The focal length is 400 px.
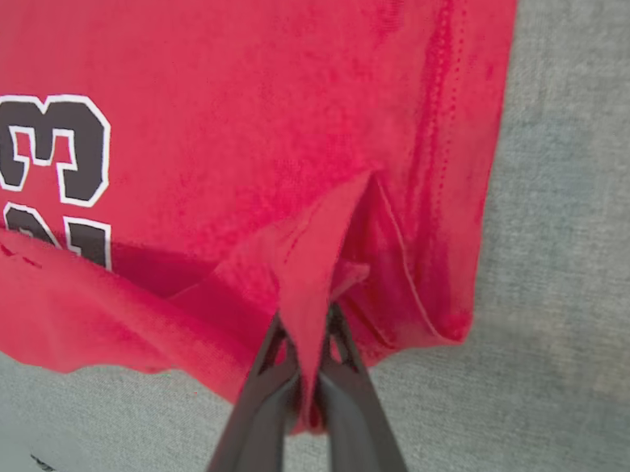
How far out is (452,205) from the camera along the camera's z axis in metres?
0.108

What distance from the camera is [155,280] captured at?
6.18 inches

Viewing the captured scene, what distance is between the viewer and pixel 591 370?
3.83 inches

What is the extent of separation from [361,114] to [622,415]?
0.336 feet

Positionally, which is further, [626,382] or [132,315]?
[132,315]

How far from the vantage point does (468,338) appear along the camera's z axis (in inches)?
4.23

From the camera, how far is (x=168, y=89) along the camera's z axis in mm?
144

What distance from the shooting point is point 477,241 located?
106mm

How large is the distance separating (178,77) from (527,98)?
4.26 inches

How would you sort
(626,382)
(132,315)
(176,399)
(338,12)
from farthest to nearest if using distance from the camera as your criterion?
(176,399) > (132,315) > (338,12) > (626,382)

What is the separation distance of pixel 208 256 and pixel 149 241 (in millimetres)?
29

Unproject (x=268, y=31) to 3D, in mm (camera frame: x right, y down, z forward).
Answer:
(-14, -61, 126)

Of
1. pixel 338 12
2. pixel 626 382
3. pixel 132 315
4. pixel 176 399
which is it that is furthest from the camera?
pixel 176 399

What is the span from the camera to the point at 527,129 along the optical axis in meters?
0.101

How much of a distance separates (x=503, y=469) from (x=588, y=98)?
98 millimetres

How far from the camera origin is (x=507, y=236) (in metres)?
0.103

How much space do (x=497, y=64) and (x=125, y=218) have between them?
13.8 centimetres

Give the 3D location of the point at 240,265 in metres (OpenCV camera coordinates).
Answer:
(-0.025, 0.010, 0.135)

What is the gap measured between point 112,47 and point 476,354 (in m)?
0.164

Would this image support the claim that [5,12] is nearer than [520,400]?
No

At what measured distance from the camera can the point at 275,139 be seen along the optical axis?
0.128 meters

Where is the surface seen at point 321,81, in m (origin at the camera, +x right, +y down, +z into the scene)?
(0.002, -0.044, 0.120)

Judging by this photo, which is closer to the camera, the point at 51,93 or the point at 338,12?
the point at 338,12
